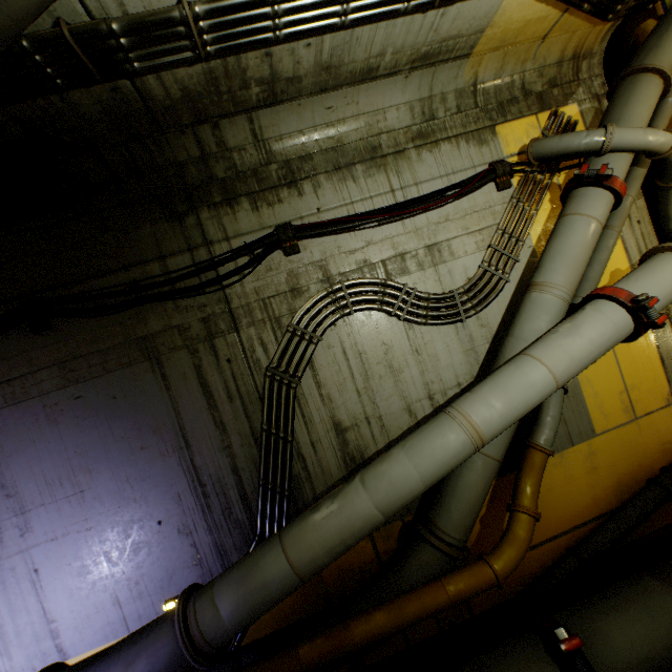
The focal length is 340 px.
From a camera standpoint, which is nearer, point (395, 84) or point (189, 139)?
point (189, 139)

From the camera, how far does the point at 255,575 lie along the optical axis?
295 centimetres

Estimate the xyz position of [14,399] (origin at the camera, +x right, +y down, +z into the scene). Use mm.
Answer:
(-3654, 721, 3814)

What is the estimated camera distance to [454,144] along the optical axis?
4.52m

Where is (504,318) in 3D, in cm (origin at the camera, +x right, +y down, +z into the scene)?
(228, -23, 454)

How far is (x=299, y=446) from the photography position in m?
4.18

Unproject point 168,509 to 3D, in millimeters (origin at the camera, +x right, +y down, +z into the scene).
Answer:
(-1983, 2058, 3979)

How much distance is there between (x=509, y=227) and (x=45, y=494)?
21.5 ft

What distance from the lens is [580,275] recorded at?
3.91m

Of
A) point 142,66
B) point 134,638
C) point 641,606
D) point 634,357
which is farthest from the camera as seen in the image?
point 634,357

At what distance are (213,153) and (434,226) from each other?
2900mm

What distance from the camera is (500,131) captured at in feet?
15.1

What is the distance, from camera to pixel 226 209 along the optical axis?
4.14 metres

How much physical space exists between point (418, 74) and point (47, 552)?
710cm

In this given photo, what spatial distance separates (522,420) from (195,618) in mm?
4265

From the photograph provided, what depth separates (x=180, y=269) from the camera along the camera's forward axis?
13.2 feet

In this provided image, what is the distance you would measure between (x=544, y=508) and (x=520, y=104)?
5544 mm

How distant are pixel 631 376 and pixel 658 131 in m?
3.08

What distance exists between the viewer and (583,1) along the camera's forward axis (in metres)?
3.72

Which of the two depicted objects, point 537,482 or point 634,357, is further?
point 634,357

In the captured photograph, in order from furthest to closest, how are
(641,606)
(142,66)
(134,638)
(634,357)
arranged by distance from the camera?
(634,357)
(641,606)
(134,638)
(142,66)

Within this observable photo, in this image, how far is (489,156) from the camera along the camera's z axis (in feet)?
15.0

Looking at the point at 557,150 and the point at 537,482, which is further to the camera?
the point at 557,150
